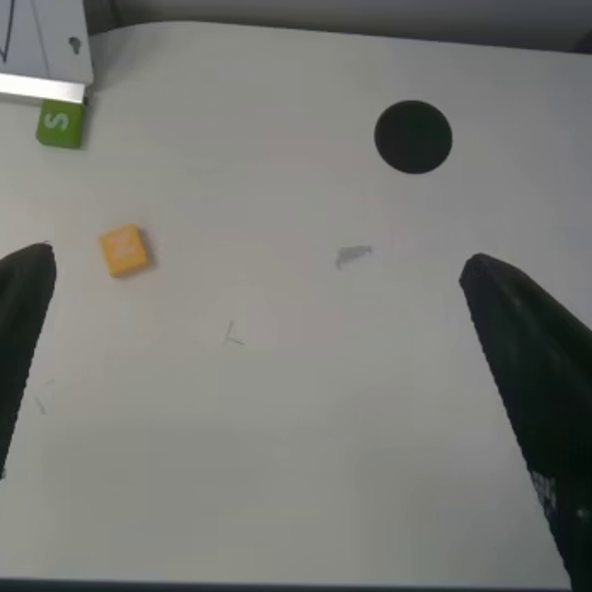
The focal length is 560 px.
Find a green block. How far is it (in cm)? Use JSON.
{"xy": [60, 115], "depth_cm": 41.1}
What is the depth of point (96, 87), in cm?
43.1
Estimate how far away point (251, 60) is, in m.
0.43
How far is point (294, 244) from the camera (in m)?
0.41
